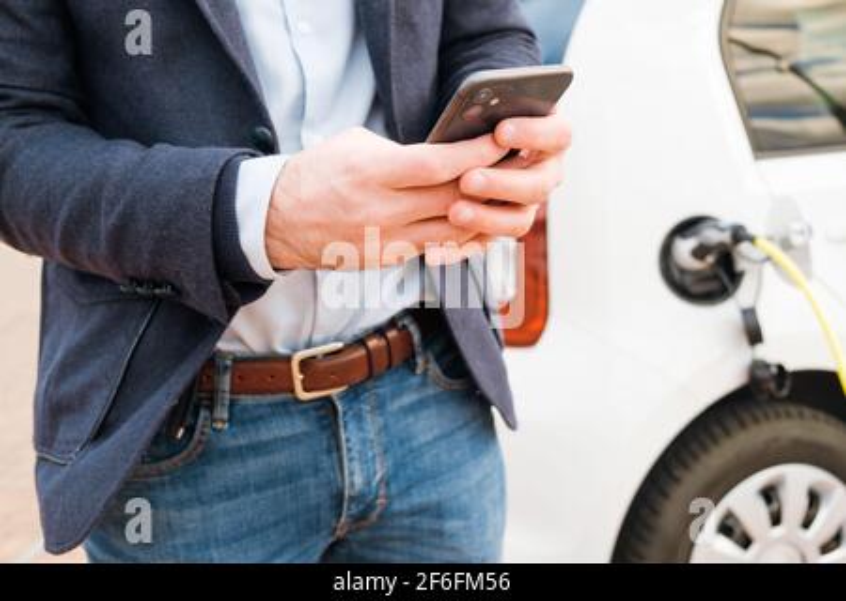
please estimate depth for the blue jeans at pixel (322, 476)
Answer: Roughly 123 cm from the viewpoint.
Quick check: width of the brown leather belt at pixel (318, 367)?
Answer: Just about 4 cm.
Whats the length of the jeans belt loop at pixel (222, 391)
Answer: close to 6 cm
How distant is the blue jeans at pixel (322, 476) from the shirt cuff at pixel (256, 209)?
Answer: That's roughly 27 cm.
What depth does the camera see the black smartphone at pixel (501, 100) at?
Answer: It's 104 cm away.
